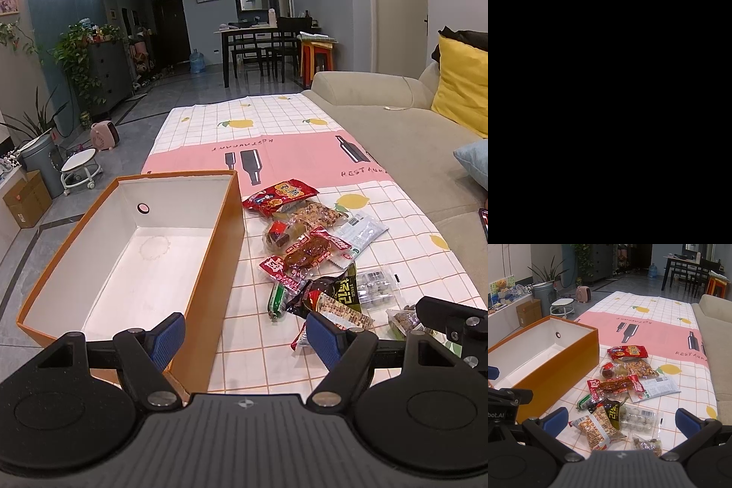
Query: What's the spatial distance between the red packet at column 628, row 351 and the peanut bag at column 596, row 428?
a. 0.282 meters b. 0.532 meters c. 1.003 meters d. 1.890 meters
Result: a
Query: What's the spatial distance between the spot at column 652, row 295 and the spot at column 515, row 295?
a. 1.209 meters b. 2.182 meters
Result: b
Query: What's the spatial distance between the spot at column 556, row 347 and the snacks at column 624, row 388?
a. 0.928 meters b. 1.582 meters c. 0.544 meters d. 0.319 meters
Result: d
Query: What's the spatial distance between the spot at column 655, row 320 and the spot at column 561, row 321?
a. 0.118 meters b. 0.187 meters c. 0.466 meters d. 0.295 meters
Result: c
Query: What's the spatial distance between the spot at column 522, row 413 and the spot at column 571, row 419?
a. 0.243 meters b. 0.111 meters
Result: b
Query: which one closer to camera, the snacks at column 624, row 388 or the red packet at column 628, row 351?
a. the red packet b. the snacks
Result: b
Query: Report the depth value at the peanut bag at column 596, row 428.
a. 1.455 meters b. 0.277 meters c. 0.837 meters d. 0.482 meters
Result: b
Query: How far off is the spot at column 515, row 295 from whoever took this picture?
a. 4.778 meters b. 2.754 meters c. 0.914 meters d. 1.587 meters
Result: d
